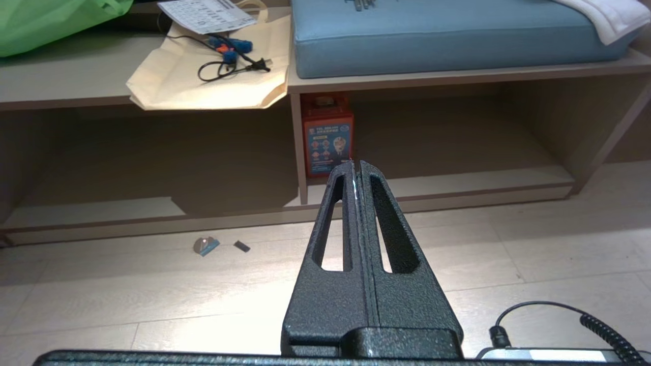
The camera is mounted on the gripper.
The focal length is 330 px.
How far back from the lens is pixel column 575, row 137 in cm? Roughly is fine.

94

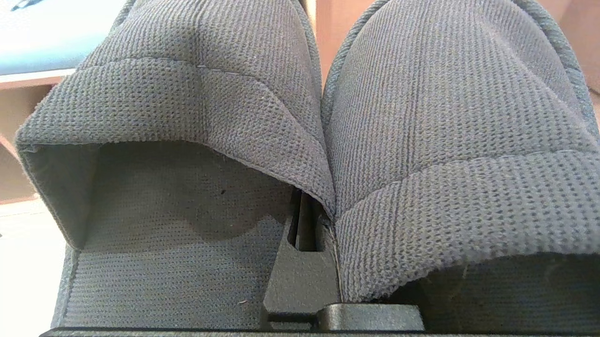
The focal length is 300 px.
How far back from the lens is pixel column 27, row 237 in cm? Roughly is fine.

85

